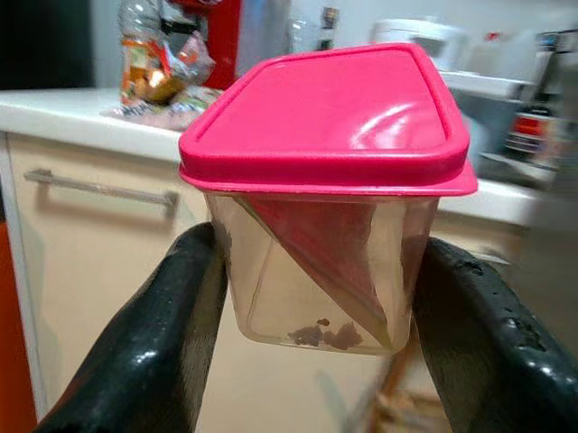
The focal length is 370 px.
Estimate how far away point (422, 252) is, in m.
0.08
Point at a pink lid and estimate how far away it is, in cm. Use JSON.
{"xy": [362, 121], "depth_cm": 8.4}
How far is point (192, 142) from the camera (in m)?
0.08
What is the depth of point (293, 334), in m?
0.11
